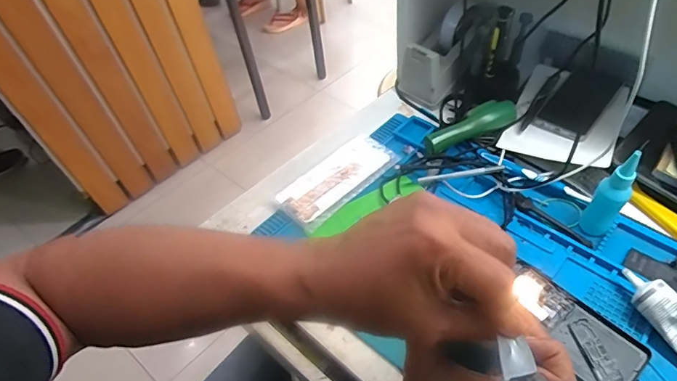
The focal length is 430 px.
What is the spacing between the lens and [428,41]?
71.9cm

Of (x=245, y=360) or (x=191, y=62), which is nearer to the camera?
(x=245, y=360)

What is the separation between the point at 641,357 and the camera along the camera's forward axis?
1.276 feet

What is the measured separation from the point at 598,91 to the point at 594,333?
1.296 ft

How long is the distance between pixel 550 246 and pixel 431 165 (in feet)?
0.63

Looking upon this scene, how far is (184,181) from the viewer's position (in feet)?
6.16

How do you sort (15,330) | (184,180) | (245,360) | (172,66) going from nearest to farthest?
(15,330)
(245,360)
(172,66)
(184,180)

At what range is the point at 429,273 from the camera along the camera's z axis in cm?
22.4

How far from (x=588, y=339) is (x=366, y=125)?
0.43 metres

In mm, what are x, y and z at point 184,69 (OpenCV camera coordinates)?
(-542, -431, 1683)

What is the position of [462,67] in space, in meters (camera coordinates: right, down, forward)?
(0.199, -0.193, 0.683)

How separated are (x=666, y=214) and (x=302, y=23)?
2309 mm

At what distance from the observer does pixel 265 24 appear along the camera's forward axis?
8.175 ft

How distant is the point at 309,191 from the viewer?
597mm

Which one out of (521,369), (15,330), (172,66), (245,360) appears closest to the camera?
(521,369)

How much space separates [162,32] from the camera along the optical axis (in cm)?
149.3

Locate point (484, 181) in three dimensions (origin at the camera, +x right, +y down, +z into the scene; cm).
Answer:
(19.9, -1.2, 56.6)

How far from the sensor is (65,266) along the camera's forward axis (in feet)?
1.08

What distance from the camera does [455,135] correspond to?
1.956 feet

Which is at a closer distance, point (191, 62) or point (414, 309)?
point (414, 309)

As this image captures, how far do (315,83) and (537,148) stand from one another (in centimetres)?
165.5

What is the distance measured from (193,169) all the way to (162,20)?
60.7cm

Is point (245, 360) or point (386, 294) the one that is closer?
point (386, 294)
